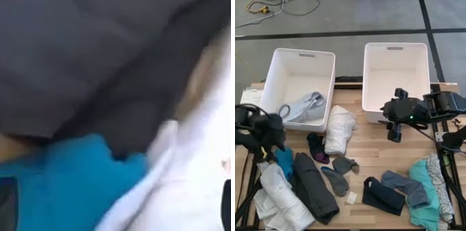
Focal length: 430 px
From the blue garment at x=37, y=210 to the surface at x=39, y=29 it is 92 millimeters.
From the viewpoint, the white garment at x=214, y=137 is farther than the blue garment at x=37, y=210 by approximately 44 millimeters.
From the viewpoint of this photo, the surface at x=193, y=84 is 310 millimeters away.
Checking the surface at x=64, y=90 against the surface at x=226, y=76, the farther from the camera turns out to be the surface at x=226, y=76.
